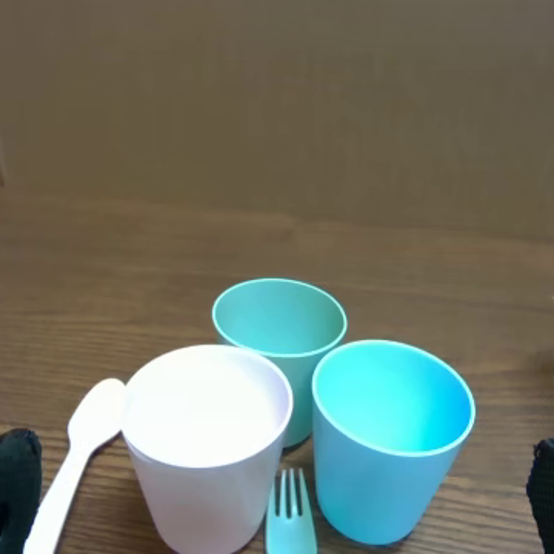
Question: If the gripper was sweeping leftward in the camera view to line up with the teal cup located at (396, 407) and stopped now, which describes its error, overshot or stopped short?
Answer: overshot

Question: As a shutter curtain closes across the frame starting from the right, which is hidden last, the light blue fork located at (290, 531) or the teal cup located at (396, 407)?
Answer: the light blue fork

